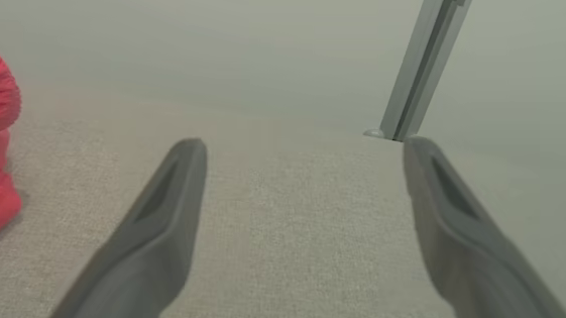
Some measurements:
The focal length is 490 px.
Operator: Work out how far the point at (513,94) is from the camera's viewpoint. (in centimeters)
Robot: 78.5
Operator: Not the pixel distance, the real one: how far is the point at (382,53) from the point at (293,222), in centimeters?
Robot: 46.6
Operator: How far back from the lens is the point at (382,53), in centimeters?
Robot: 74.2
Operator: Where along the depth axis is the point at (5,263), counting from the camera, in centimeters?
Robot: 27.3
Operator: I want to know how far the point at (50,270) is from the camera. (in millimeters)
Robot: 275
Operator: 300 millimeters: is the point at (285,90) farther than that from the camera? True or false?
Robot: True.
